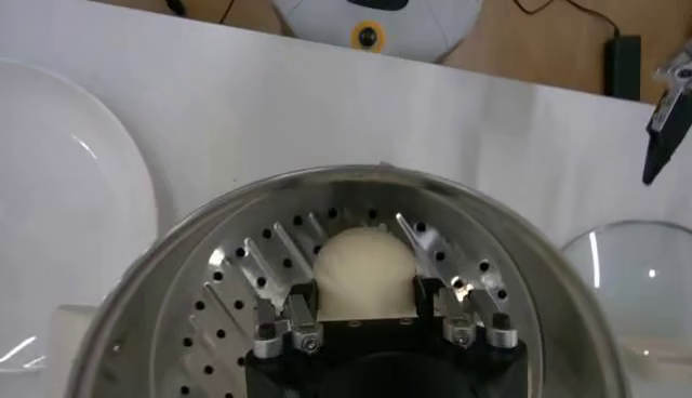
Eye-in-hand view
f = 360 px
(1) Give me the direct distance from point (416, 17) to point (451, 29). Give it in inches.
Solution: It comes to 4.0in.
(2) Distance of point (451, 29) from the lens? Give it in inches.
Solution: It's 35.0in away.
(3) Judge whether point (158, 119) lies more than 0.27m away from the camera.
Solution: Yes
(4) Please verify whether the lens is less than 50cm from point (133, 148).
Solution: Yes
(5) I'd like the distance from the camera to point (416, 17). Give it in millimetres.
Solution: About 853mm from the camera.
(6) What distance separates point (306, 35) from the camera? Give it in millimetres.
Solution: The depth is 878mm.
